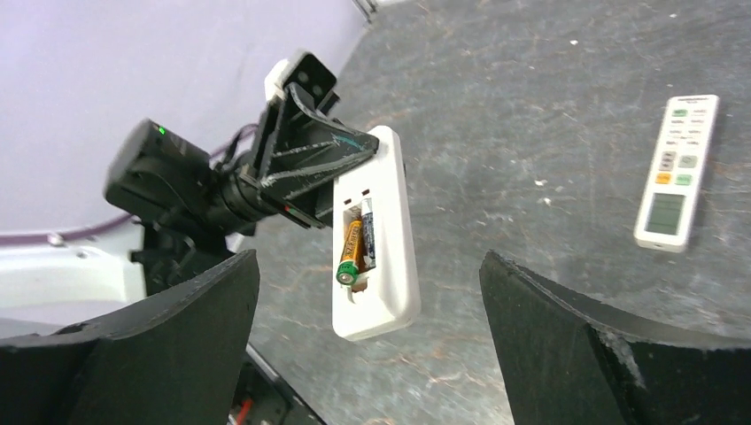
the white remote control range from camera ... 331 mm
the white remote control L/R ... right
